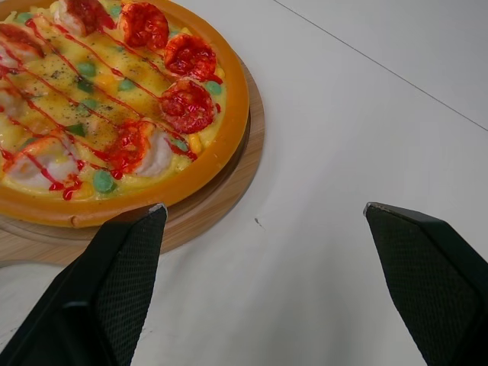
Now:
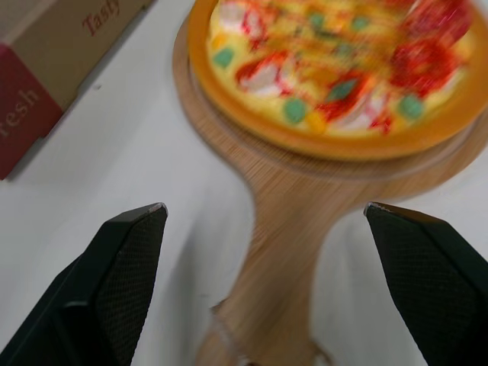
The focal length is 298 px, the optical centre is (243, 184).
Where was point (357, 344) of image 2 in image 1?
out of view
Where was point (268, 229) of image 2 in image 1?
out of view
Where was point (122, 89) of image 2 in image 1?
out of view
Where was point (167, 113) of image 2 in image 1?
out of view
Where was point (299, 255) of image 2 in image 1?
out of view
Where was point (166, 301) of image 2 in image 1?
out of view
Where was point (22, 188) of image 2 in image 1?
out of view
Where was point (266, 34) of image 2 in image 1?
[18, 69]
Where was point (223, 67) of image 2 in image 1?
out of view
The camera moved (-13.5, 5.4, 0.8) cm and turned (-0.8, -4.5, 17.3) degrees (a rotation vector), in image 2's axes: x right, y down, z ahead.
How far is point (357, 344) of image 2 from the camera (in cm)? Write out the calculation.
Same point in image 1: out of view, so can't triangulate
Estimated depth ≈ 12.0 cm
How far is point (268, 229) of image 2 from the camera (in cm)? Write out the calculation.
Same point in image 1: out of view, so can't triangulate
Estimated depth ≈ 13.6 cm
